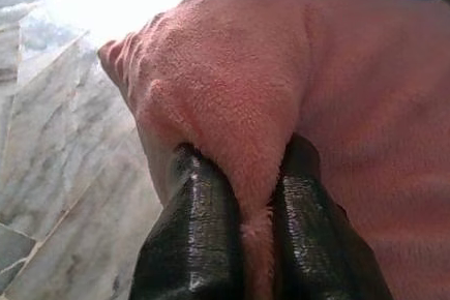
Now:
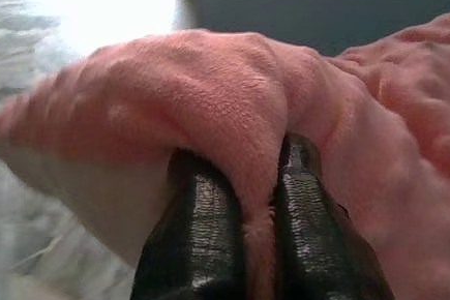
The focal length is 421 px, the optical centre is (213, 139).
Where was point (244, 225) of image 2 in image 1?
on the gripper
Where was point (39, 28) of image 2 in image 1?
[26, 2]
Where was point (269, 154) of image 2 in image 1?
moved
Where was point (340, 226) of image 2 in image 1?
on the gripper
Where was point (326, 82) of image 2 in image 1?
moved
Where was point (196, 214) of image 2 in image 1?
on the gripper
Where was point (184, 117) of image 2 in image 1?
moved
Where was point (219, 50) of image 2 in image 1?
moved
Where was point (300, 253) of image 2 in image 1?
on the gripper
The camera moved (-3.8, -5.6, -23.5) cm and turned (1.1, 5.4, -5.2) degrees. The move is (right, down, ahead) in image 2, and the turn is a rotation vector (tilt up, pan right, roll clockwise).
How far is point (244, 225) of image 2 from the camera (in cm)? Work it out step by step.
Same point in image 1: it moves with the camera, so can't triangulate
Depth ≈ 6.8 cm
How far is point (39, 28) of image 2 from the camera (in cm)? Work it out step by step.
Same point in image 1: (26, 2)
Lens distortion: small
Without the rotation = (26, 2) rotated by (-1.1, -5.4, 5.2) degrees = (-9, -14)
Shift in x = -9 - 39 = -48 px
Pixels from centre = -9 - 213 = -222 px
Depth = (focal length * move right - pixels from centre * move ahead) / shift = (421 * (-3.8) - (-222) * (-23.5)) / (-48) = (-1599.8 - 5217) / (-48) = -6816.8 / (-48) = 142.0 cm
